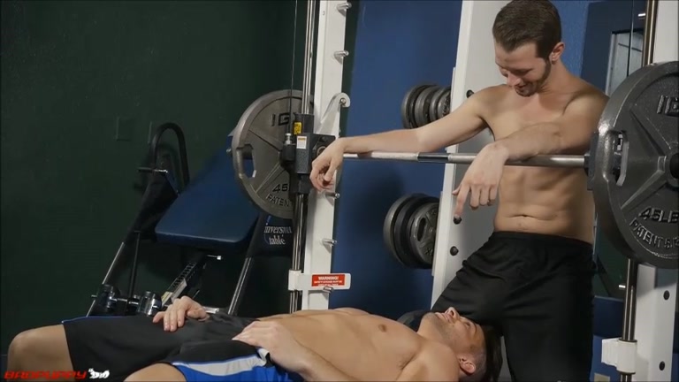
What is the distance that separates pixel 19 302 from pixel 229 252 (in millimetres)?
983

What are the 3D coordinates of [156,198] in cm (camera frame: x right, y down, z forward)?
(-82, 3, 350)

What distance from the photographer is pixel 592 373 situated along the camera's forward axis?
3312 millimetres

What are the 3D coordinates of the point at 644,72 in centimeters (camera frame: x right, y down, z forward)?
(74, -29, 189)

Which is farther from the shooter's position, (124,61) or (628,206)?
(124,61)

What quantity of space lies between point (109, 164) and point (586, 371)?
2308mm

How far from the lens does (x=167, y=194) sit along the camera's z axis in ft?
11.6

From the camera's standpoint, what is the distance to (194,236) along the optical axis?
332 cm

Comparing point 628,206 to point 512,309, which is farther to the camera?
point 512,309

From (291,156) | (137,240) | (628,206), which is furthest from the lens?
(137,240)

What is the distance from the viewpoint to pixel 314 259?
2.93 metres

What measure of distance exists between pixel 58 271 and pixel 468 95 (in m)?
1.96

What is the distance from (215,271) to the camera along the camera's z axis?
336 cm

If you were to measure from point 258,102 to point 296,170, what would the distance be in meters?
0.29

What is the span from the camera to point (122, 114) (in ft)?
12.0

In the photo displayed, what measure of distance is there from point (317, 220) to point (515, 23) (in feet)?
3.54

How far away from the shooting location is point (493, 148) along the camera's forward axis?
1926mm

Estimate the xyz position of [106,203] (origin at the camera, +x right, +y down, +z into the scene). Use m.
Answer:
(-1.07, 0.06, 3.59)

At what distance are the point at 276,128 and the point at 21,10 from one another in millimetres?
1425

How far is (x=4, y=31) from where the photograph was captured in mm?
3453

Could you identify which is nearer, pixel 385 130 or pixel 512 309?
pixel 512 309

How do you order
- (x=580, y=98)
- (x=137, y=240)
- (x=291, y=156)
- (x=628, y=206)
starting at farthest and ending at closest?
(x=137, y=240)
(x=291, y=156)
(x=580, y=98)
(x=628, y=206)

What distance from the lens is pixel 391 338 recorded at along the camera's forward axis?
214 cm
